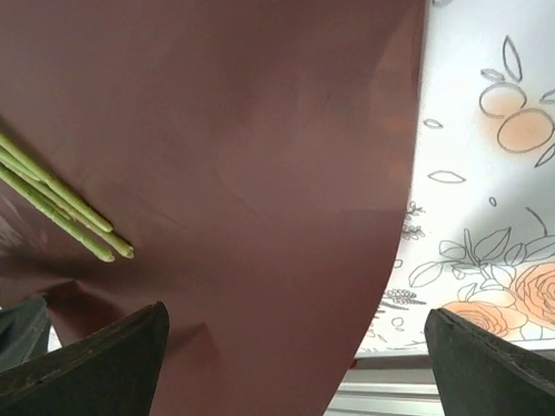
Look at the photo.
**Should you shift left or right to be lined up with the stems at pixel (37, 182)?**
Looks like left.

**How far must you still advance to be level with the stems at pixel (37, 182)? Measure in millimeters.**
Still 96mm.

